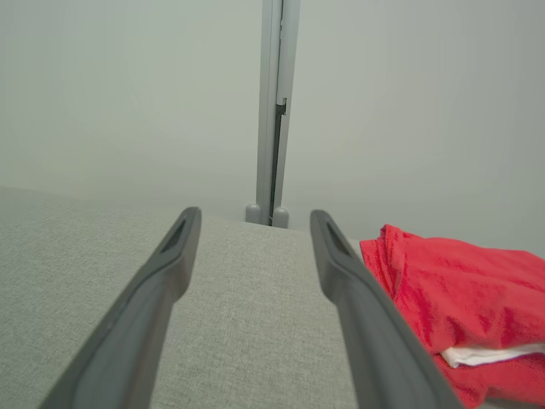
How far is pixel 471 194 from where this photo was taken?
1.957ft

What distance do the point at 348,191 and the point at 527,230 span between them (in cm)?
39.0

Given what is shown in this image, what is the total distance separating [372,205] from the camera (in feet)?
2.143

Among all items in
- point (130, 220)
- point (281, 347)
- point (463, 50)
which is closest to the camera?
point (281, 347)

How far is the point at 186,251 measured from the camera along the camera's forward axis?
85 mm

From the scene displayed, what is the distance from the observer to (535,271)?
27.0cm

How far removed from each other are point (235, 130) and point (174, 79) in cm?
17.7

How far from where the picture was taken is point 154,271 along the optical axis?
74mm

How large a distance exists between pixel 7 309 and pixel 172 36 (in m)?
0.561

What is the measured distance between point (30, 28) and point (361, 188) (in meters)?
0.883

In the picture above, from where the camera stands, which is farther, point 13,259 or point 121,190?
point 121,190

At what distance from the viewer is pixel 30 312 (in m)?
0.232

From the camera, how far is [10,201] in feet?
1.407

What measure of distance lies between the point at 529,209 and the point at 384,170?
0.308 meters

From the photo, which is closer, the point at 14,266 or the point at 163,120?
the point at 14,266

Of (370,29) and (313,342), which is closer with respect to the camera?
(313,342)

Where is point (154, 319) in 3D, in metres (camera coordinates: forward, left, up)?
(0.064, 0.028, -0.027)

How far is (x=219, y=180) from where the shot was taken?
0.701 metres

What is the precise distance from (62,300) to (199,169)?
1.592 ft

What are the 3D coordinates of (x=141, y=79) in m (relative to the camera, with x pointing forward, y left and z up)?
(0.619, 0.304, 0.291)

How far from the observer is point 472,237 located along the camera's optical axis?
63.8 cm

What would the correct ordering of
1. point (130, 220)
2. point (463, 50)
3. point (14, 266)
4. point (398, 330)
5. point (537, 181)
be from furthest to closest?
point (537, 181) > point (463, 50) > point (130, 220) > point (14, 266) > point (398, 330)

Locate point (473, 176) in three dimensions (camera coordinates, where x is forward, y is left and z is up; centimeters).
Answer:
(58.0, -41.3, 5.7)
